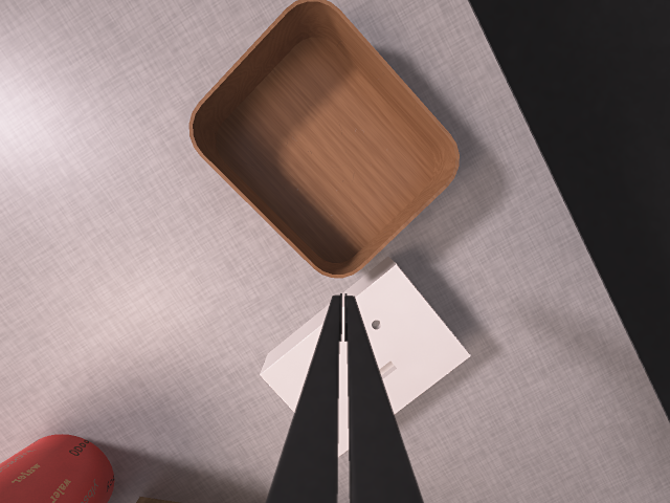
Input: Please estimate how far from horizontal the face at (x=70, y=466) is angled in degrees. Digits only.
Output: 83
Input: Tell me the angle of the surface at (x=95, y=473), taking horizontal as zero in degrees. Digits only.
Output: 83
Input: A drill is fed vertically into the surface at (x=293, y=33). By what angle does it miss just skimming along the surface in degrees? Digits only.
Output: 0
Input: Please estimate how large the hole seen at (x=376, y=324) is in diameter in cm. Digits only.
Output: 0.6
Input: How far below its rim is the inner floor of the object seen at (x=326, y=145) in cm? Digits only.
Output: 3.6
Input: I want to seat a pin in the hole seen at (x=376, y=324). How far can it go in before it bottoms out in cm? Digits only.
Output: 0.5
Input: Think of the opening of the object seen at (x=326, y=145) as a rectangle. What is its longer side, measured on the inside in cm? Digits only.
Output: 11.2
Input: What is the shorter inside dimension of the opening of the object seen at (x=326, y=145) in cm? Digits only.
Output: 9.4
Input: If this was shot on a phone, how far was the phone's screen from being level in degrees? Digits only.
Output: 8
